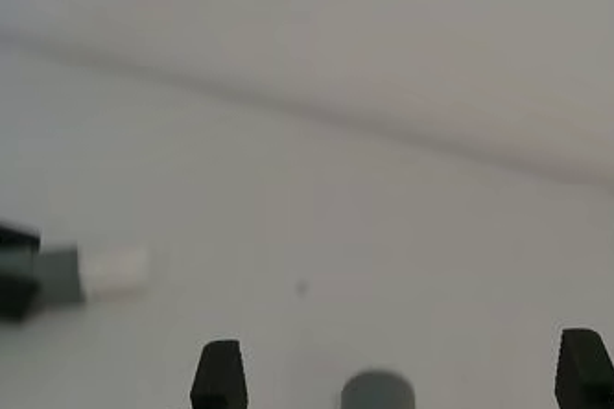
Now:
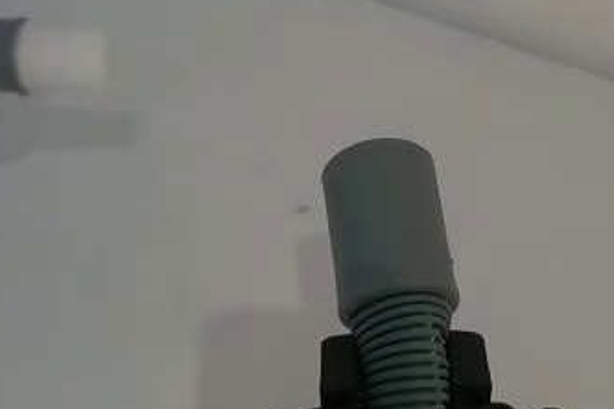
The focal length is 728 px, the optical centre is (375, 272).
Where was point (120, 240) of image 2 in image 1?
[134, 313]
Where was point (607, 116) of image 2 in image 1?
[545, 197]
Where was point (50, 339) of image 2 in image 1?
[76, 401]
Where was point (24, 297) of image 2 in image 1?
[48, 365]
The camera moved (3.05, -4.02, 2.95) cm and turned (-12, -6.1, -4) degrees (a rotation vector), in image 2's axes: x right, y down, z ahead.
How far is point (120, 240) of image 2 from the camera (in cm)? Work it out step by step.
Same point in image 1: (134, 313)
Lens distortion: small
Corrected for the turn = (134, 313) rotated by (12, 6.1, 4) degrees = (218, 147)
Shift in x = 218 - 120 = 98 px
Pixels from centre = 218 - 375 = -157 px
Depth = (focal length * move right - pixels from centre * move ahead) / shift = (728 * 3.05 - (-157) * 2.95) / 98 = (2220.4 - (-463.15)) / 98 = 2683.55 / 98 = 27.4 cm
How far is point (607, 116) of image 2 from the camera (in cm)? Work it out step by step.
Same point in image 1: (545, 197)
Lens distortion: small
Corrected for the turn = (545, 197) rotated by (12, 6.1, 4) degrees = (650, 48)
Shift in y = 48 - 116 = -68 px
Pixels from centre = 48 - 272 = -224 px
Depth = (focal length * move down - pixels from centre * move ahead) / shift = (728 * (-4.02) - (-224) * 2.95) / (-68) = (-2926.56 - (-660.8)) / (-68) = -2265.76 / (-68) = 33.3 cm
